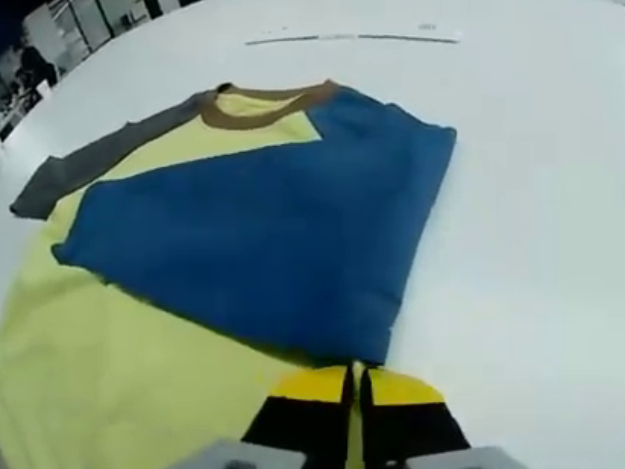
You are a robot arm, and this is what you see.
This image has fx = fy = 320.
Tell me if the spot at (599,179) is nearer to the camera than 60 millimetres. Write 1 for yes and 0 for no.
0

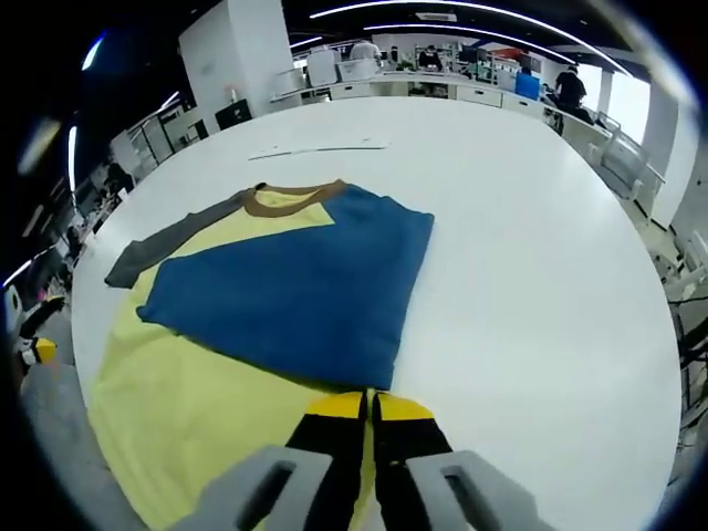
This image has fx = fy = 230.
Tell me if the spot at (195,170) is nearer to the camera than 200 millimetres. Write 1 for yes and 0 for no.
0

